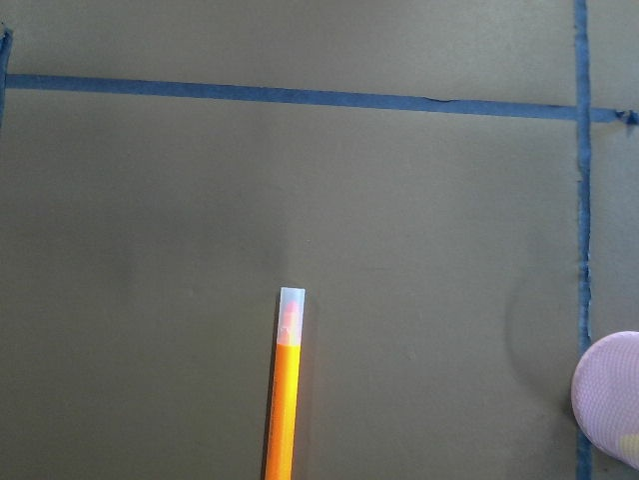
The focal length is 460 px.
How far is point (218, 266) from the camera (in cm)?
30.5
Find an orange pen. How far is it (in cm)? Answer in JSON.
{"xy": [283, 409], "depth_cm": 29.0}
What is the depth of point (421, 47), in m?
0.32
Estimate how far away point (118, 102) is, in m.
0.31
